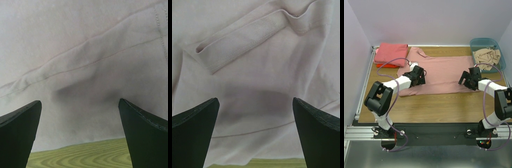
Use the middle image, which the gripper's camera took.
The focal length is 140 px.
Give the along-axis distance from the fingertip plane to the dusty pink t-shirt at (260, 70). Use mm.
41
